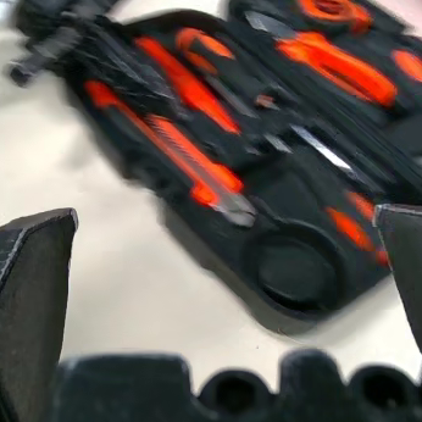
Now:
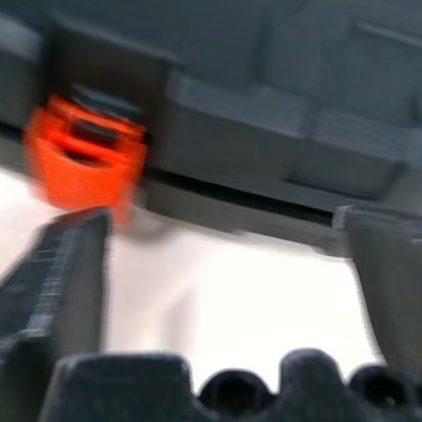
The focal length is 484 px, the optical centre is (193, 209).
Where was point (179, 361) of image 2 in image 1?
on the gripper
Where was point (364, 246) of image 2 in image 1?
on the gripper
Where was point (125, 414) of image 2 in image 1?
on the gripper
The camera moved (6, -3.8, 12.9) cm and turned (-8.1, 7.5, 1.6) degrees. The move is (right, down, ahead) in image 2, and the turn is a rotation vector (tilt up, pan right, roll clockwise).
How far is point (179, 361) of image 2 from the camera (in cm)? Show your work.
Same point in image 1: it moves with the camera, so can't triangulate
Depth by eye ≈ 6.1 cm
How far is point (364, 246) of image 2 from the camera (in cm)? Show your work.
Same point in image 1: it moves with the camera, so can't triangulate
Depth by eye ≈ 10.7 cm
